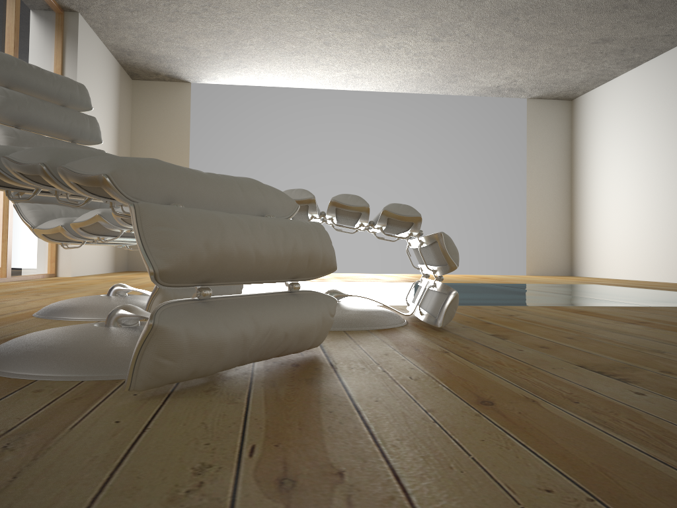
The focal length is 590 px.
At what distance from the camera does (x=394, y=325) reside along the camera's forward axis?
1.87m

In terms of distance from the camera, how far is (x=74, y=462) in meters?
0.62

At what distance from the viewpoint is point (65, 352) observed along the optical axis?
3.53 ft

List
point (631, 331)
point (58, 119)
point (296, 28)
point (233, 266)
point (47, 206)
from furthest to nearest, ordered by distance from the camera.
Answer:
point (296, 28) > point (58, 119) > point (47, 206) > point (631, 331) > point (233, 266)

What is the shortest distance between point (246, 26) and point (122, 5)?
3.74 feet

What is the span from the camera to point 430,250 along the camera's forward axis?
183 centimetres

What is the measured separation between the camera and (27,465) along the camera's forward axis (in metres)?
0.61

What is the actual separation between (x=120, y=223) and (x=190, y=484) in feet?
4.84

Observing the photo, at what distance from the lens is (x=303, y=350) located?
1228mm

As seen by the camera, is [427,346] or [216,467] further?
[427,346]

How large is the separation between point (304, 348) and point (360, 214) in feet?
2.13

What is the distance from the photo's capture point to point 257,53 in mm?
6482

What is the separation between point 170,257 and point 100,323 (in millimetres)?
537

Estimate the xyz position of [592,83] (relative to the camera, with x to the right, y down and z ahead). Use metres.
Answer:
(3.20, -1.93, 7.40)

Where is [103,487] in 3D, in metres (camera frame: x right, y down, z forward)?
(-0.22, 0.24, 0.55)

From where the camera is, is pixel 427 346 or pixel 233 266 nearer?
pixel 233 266

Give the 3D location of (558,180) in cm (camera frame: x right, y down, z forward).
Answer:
(305, -78, 814)

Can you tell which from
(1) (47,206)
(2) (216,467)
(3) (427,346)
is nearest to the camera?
(2) (216,467)

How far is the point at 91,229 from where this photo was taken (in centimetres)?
193

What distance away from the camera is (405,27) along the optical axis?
5677mm

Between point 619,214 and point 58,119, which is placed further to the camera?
point 619,214

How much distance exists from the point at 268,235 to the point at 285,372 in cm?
26

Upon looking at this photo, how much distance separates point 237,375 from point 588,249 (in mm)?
7468
